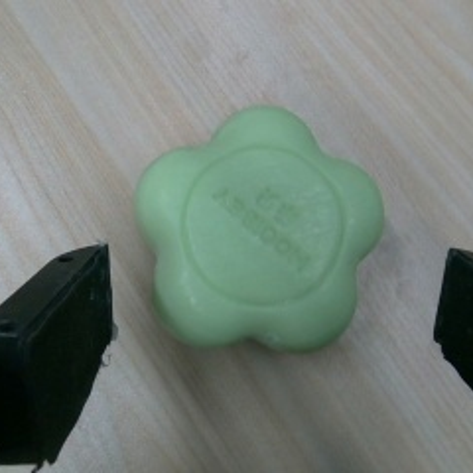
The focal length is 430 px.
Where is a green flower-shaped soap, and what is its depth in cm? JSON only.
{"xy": [259, 211], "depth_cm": 10.4}
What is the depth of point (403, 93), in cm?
14.9
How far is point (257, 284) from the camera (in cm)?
10.2
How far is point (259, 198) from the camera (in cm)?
10.5
